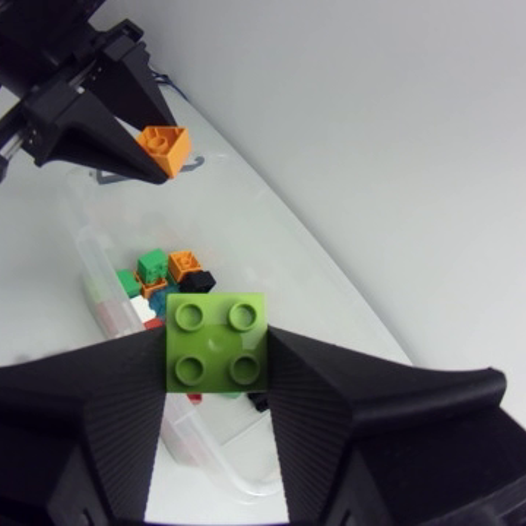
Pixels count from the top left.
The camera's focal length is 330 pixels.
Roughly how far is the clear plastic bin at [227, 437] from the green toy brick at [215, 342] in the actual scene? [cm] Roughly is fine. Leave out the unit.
29

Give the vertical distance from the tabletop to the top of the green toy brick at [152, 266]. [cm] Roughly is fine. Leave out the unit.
6

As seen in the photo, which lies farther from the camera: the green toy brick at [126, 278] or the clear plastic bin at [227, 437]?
green toy brick

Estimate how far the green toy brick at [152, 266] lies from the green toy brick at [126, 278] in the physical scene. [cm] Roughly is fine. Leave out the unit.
3

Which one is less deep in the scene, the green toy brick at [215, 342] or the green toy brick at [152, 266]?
green toy brick at [215, 342]

